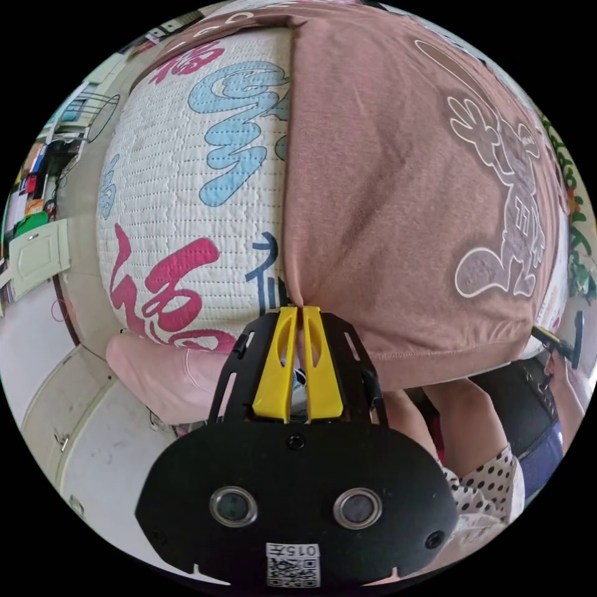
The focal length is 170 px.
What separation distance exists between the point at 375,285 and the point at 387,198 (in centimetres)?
8.2

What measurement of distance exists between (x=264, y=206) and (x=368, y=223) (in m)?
0.09

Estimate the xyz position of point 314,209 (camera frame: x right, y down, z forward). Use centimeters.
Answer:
(1.2, -7.9, 13.3)

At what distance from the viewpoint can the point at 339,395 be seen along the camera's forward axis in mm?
67

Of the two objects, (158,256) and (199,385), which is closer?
(158,256)

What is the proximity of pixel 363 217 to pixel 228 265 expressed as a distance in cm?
13.0

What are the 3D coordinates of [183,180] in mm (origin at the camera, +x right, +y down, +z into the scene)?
(-111, -117, 117)

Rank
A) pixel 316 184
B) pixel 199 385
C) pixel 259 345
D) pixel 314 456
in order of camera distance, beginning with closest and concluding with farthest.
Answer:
pixel 314 456
pixel 259 345
pixel 316 184
pixel 199 385

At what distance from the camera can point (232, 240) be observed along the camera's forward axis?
144 millimetres

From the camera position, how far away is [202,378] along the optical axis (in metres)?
0.26

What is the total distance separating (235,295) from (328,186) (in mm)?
132

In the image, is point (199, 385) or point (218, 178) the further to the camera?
point (199, 385)

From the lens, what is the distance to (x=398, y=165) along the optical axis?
108mm

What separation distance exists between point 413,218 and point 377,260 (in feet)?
0.18

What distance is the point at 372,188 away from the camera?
0.12 m

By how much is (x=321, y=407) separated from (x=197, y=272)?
0.16 meters

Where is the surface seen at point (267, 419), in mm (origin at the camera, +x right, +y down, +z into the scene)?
(-13, 46, 60)

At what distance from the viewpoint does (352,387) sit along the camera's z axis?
70mm

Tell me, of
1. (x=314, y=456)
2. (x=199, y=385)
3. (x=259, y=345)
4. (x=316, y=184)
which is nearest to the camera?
(x=314, y=456)

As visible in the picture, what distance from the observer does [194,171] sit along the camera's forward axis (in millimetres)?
115

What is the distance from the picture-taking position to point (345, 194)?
0.13m

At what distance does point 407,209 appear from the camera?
12.7 centimetres
